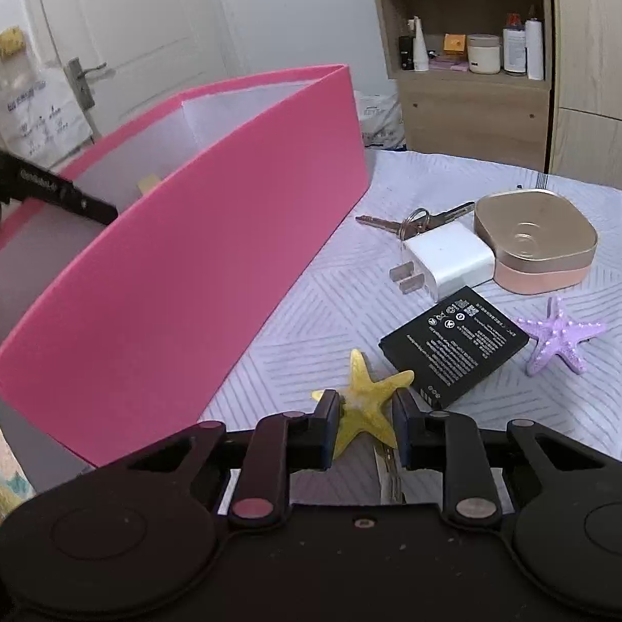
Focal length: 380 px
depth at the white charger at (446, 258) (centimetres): 20
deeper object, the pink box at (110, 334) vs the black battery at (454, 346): black battery
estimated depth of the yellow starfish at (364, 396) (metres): 0.14
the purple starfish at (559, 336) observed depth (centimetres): 18
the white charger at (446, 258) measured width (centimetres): 6
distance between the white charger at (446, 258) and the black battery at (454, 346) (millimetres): 51
